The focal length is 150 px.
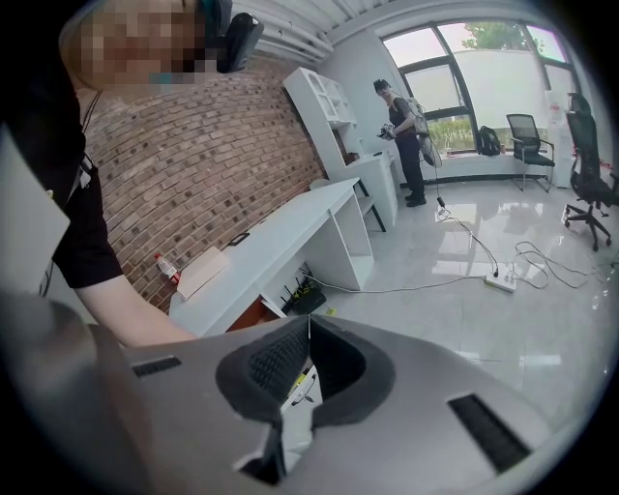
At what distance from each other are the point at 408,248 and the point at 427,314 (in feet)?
2.107

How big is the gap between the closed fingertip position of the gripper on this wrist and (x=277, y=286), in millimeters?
1030

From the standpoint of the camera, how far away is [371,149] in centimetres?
208.7

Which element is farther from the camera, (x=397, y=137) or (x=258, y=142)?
(x=397, y=137)

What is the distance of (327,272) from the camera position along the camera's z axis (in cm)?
111.9

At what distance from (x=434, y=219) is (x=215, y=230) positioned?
201.4 cm

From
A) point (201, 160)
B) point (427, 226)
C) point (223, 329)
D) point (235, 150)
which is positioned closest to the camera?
point (223, 329)

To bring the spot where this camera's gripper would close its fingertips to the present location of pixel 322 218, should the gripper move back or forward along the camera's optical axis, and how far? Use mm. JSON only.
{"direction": "forward", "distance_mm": 507}

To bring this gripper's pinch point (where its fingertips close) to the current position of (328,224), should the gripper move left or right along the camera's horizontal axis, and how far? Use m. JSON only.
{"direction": "right", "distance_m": 0.115}

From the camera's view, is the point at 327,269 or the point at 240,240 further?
the point at 327,269

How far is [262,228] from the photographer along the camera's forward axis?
0.843 m

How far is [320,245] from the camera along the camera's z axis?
3.130 ft

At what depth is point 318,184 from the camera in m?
1.412

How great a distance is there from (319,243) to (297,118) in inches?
56.04

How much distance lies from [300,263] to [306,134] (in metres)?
1.388

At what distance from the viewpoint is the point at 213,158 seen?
0.779 meters

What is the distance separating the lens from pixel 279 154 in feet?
3.820

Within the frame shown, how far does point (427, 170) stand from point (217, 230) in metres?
2.928

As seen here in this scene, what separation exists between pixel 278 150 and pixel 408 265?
1.477 m

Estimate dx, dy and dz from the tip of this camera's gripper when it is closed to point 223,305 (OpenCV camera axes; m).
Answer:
(-0.232, 0.125, 0.250)

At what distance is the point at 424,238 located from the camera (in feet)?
3.839

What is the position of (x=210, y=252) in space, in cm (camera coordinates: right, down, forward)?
(-51.6, 5.3, 67.7)

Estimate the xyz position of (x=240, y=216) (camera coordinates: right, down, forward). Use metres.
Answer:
(-0.474, -0.184, 0.944)

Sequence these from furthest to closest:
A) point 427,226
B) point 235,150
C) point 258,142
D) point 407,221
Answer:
1. point 407,221
2. point 427,226
3. point 258,142
4. point 235,150

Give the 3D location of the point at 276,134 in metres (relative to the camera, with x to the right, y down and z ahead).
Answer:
(-0.298, -0.976, 1.127)

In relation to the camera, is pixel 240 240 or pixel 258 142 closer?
pixel 240 240

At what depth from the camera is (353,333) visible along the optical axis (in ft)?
0.250
